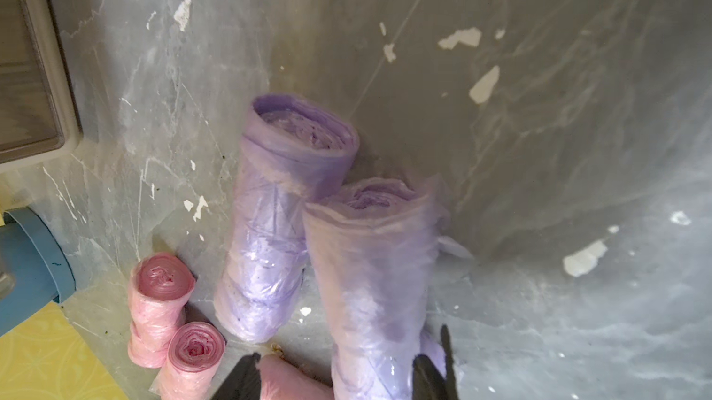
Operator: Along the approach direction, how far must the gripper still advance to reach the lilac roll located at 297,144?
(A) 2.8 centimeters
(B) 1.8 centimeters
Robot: A
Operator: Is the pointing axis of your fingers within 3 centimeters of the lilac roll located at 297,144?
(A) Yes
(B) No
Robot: B
